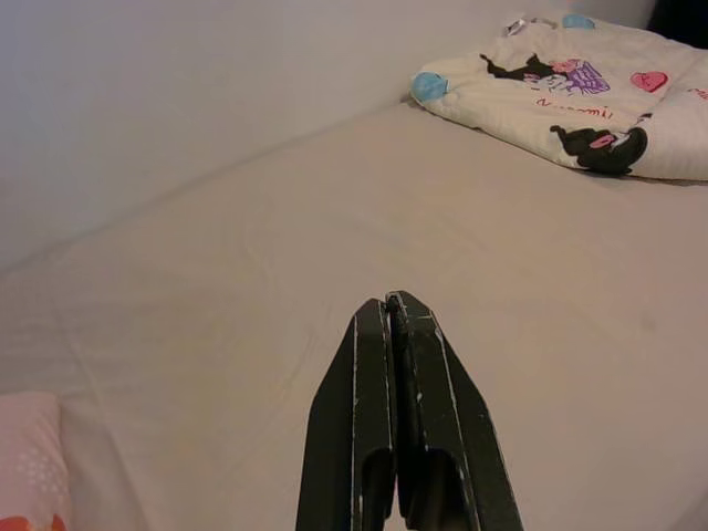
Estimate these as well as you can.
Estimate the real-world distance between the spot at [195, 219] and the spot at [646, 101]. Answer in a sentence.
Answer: The spot at [195, 219] and the spot at [646, 101] are 95.3 cm apart.
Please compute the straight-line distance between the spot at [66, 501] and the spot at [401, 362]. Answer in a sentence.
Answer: The 3D distance between the spot at [66, 501] and the spot at [401, 362] comes to 54.2 cm.
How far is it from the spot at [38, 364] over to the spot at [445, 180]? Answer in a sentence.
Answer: The direct distance between the spot at [38, 364] and the spot at [445, 180] works out to 69.1 cm.
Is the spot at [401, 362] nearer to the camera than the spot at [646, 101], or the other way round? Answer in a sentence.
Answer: In the comparison between the spot at [646, 101] and the spot at [401, 362], the closer to the camera is the spot at [401, 362].
